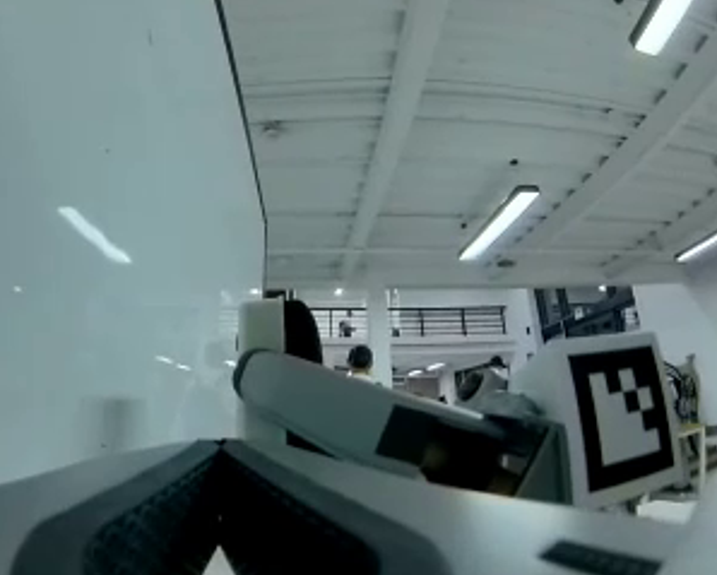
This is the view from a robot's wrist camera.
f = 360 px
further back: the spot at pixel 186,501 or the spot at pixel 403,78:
The spot at pixel 403,78
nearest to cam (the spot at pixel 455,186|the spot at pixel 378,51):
The spot at pixel 378,51
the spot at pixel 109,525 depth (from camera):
5 centimeters
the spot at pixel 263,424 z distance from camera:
14 centimeters
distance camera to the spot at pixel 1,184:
10 centimeters
